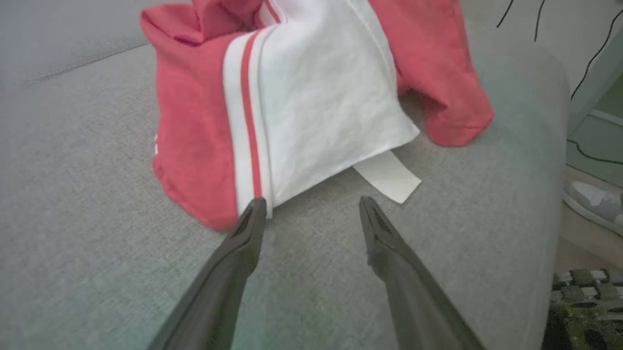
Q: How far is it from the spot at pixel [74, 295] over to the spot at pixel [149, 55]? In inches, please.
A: 9.6 in.
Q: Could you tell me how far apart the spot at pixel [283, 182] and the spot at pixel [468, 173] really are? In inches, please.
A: 4.6 in.
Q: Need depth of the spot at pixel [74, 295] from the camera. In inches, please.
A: 3.5 in.
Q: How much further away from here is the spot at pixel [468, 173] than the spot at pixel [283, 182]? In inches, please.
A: 1.3 in.
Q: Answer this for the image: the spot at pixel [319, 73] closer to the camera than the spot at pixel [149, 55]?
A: Yes.
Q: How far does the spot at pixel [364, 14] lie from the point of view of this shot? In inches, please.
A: 5.1 in.
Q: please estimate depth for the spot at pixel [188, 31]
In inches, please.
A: 5.2 in.
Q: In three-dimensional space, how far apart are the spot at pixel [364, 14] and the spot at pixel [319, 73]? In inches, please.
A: 2.0 in.
